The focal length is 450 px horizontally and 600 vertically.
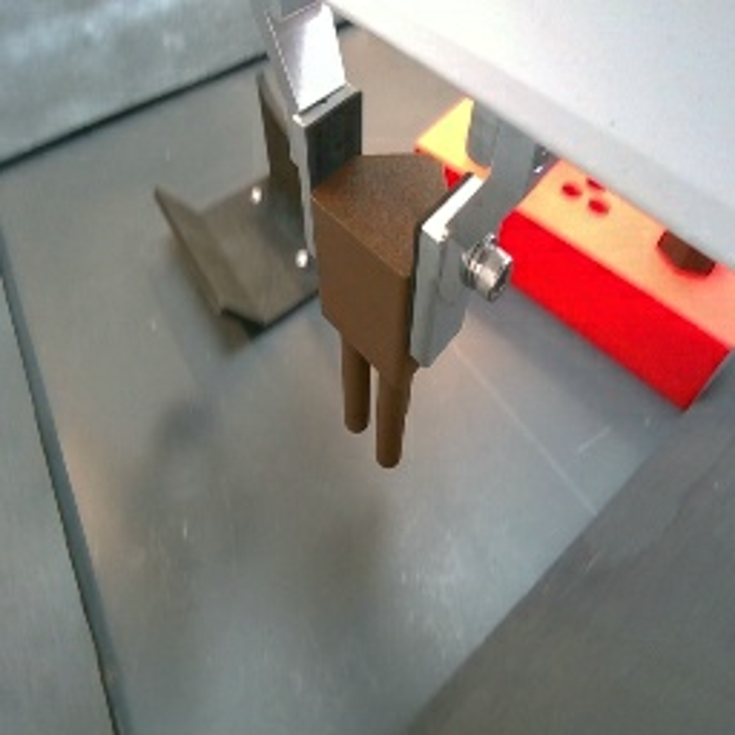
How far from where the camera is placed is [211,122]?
461 mm

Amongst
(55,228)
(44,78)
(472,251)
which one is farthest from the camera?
(44,78)

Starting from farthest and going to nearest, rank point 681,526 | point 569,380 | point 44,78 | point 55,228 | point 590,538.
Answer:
point 44,78 > point 55,228 > point 569,380 > point 590,538 > point 681,526

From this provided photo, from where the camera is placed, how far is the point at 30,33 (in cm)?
43.5

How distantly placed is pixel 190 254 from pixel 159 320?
5.1 cm

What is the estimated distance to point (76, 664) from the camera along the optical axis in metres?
0.209

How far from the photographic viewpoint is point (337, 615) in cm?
23.3

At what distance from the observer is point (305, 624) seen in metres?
0.231

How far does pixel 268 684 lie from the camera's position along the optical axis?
0.717ft

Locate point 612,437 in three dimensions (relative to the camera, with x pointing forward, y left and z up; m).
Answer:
(0.279, -0.159, -0.033)

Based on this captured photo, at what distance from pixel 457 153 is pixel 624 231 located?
12.3 cm

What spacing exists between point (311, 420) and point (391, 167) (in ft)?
0.554

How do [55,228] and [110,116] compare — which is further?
[110,116]

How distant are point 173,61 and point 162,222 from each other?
18.6 centimetres

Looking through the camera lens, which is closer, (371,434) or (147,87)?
(371,434)

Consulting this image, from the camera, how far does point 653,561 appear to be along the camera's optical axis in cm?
20.3

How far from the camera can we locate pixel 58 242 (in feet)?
1.236

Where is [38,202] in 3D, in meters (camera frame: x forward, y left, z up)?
(0.403, 0.291, 0.112)

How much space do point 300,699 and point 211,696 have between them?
4.4cm

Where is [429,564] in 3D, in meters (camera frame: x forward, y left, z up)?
(0.245, -0.038, -0.081)

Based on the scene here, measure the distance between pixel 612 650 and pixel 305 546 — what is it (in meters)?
0.151

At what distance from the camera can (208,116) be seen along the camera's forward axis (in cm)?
46.6

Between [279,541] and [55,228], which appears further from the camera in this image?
[55,228]
